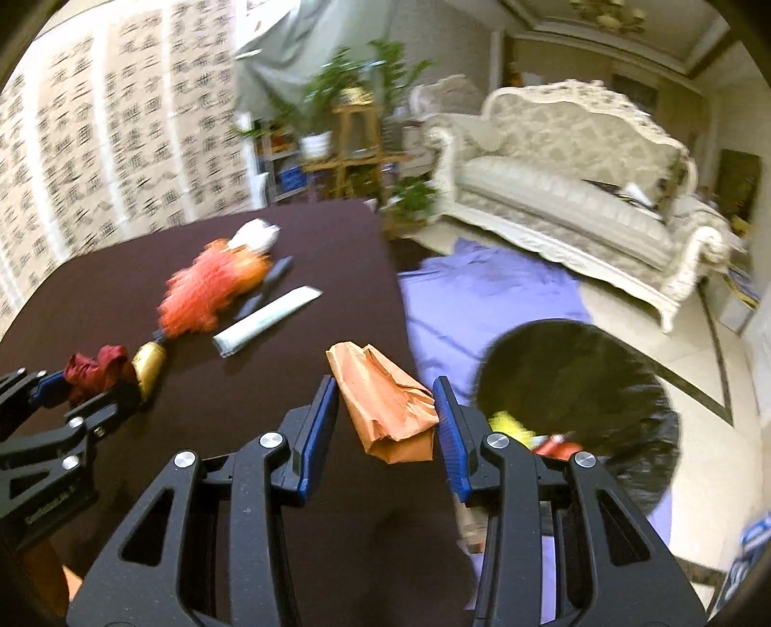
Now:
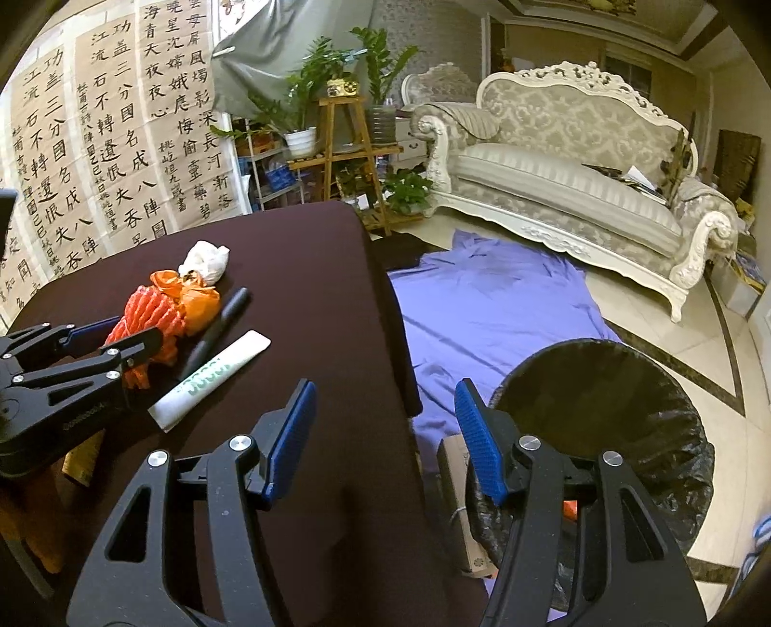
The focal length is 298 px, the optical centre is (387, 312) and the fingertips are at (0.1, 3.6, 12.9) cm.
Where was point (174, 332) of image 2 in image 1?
[230, 288]
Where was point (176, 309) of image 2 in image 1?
[234, 271]
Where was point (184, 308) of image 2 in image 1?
[240, 270]
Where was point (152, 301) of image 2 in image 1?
[215, 262]
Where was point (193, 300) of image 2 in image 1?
[247, 264]
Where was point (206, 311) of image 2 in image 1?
[257, 274]
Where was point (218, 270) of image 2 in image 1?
[268, 243]
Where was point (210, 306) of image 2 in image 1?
[261, 271]
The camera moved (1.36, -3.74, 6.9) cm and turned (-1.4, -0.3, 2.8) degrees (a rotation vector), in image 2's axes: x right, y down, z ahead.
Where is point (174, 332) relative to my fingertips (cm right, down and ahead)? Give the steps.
In image 1: (230, 288)
Lens distortion: too large to triangulate
Depth ≈ 16.2 cm
Right of the camera ≈ -14.3 cm
Down from the camera ≈ 1.3 cm
From the fingertips = (right, down, depth) − fingertips = (-14.3, 1.3, 16.2) − (0.1, 3.6, 12.9) = (-14.4, -2.3, 3.3) cm
Between the fingers? no
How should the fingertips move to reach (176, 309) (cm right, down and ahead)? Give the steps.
In image 1: (234, 271)
Lens distortion: too large to triangulate
Depth ≈ 16.7 cm
Right of the camera ≈ -14.5 cm
Down from the camera ≈ -0.2 cm
From the fingertips = (right, down, depth) − fingertips = (-14.5, -0.2, 16.7) − (0.1, 3.6, 12.9) = (-14.6, -3.8, 3.8) cm
Between the fingers? no
